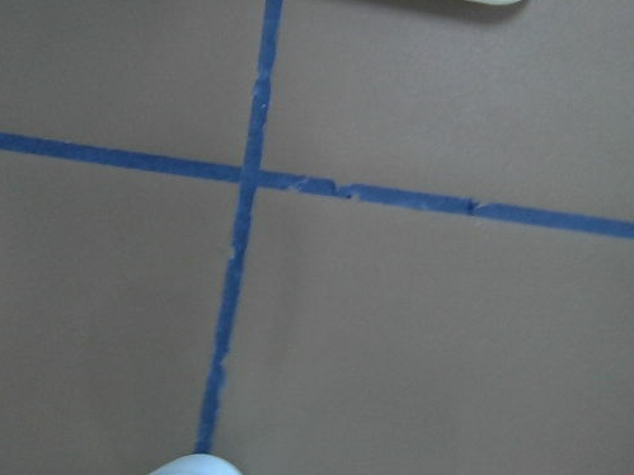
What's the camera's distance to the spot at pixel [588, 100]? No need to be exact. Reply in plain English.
35 centimetres, roughly.

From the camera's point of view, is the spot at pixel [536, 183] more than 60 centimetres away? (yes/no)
No

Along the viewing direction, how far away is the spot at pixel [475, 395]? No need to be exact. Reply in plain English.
Depth: 33 centimetres.

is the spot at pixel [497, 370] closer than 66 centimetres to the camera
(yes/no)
Yes

